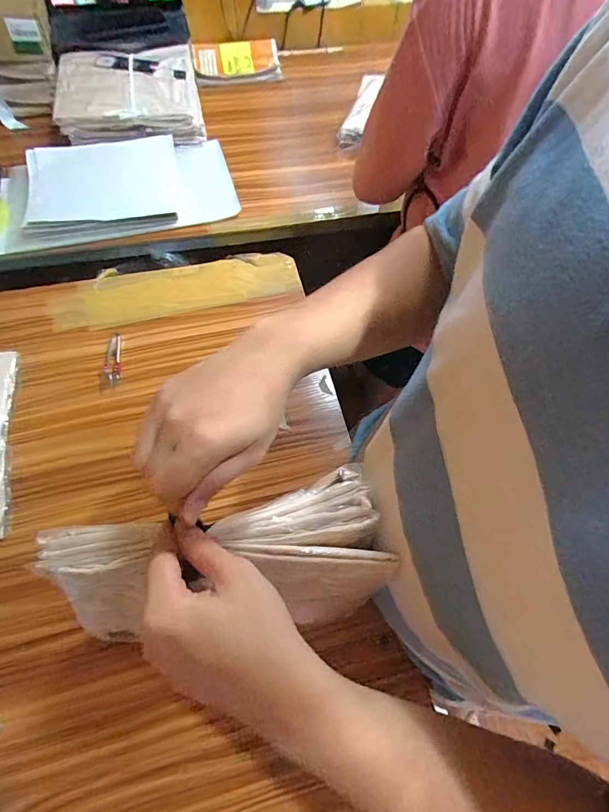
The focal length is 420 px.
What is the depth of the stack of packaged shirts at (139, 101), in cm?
84.7
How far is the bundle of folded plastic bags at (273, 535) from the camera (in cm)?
34.0
